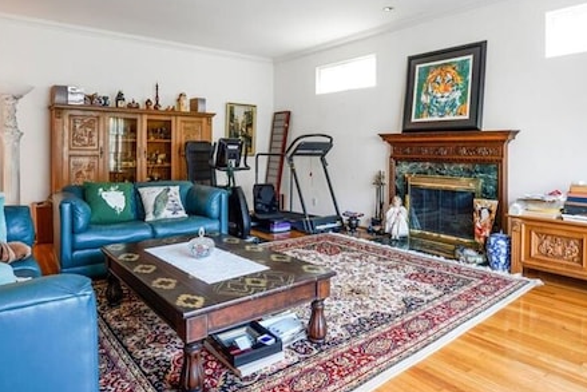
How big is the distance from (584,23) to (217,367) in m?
4.30

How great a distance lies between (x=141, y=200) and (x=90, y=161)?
1.71 m

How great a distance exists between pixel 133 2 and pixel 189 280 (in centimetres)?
357

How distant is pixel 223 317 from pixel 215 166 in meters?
3.82

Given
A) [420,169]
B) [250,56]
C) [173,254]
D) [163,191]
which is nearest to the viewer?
[173,254]

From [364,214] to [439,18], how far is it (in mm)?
2662

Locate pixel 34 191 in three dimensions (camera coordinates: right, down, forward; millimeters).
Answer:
(-3310, -55, 5136)

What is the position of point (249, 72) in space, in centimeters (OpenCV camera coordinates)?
(-78, -215, 707)

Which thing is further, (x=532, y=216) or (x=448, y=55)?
(x=448, y=55)

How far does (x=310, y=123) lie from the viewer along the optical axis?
6651 millimetres

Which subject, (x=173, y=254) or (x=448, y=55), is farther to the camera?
(x=448, y=55)

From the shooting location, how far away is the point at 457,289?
3341 mm

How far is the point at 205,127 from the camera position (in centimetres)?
613

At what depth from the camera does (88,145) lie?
5.18 m

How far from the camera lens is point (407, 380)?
208cm

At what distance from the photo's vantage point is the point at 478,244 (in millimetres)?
4420

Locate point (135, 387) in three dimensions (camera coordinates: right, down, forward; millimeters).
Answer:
(-752, 906, 1949)

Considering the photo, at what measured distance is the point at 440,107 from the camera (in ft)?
15.7

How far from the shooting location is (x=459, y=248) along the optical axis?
4456 millimetres

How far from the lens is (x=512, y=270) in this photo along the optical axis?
379 centimetres

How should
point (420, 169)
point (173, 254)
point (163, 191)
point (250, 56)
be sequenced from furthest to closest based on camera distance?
point (250, 56), point (420, 169), point (163, 191), point (173, 254)

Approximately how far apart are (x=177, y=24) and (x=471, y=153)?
3.91 metres

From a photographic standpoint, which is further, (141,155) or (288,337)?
(141,155)
